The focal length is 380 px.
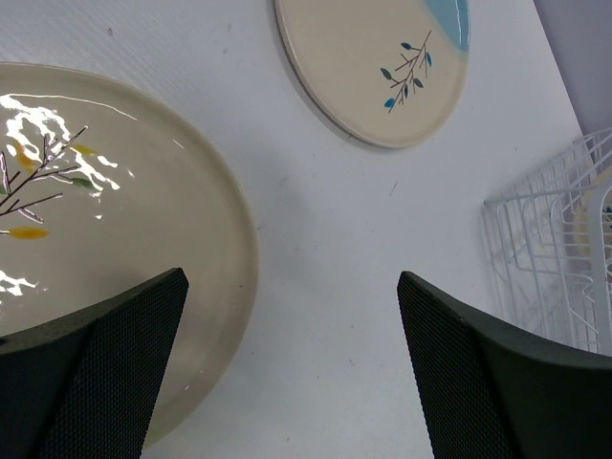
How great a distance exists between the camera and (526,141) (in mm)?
434

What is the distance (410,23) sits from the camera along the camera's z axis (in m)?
0.309

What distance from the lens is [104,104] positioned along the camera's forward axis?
0.193 metres

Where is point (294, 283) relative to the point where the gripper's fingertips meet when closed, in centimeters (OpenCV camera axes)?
(-0.2, 2.0, 12.2)

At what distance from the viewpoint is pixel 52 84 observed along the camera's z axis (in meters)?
0.179

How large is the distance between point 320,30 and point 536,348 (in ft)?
0.827

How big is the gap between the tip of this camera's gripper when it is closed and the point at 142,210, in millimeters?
106

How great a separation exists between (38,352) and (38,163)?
0.145m

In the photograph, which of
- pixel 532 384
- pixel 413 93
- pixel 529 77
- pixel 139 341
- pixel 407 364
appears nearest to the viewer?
pixel 532 384

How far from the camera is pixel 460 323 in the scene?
0.298ft

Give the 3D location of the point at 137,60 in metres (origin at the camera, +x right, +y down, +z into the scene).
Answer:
(-0.092, -0.094, 0.204)

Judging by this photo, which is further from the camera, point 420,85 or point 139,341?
point 420,85

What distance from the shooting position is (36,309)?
0.597ft

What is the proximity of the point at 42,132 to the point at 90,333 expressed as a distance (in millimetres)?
141

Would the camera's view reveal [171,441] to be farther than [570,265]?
No

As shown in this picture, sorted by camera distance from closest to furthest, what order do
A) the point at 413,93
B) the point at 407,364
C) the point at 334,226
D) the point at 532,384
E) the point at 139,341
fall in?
the point at 532,384
the point at 139,341
the point at 334,226
the point at 413,93
the point at 407,364

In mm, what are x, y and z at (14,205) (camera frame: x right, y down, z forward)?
(-137, -13, 175)

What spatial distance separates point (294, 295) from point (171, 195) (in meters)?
0.111

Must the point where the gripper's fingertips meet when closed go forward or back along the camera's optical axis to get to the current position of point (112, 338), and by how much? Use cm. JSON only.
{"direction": "back", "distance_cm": 5.4}

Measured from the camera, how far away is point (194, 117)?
223 millimetres

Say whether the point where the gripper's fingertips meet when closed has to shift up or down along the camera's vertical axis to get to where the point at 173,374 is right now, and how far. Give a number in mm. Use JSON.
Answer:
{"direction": "down", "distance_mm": 68}

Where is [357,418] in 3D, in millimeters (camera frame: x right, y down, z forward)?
(45, 159, 317)

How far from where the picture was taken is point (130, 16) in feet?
0.657

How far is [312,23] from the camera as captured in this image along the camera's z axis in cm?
25.7

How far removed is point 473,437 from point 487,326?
0.082 ft

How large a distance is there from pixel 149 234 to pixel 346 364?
18.8 cm

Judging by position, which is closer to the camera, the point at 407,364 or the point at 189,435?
the point at 189,435
